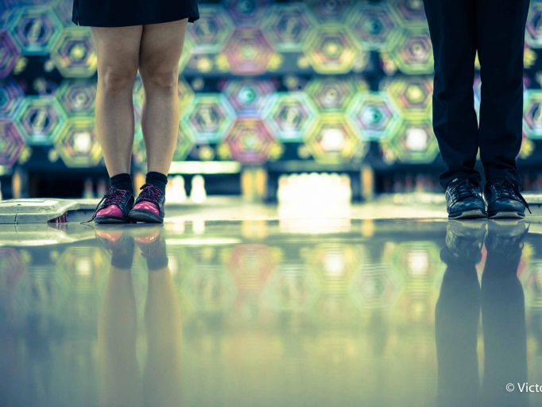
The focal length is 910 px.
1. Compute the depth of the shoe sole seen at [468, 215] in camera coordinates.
approx. 286.2 cm
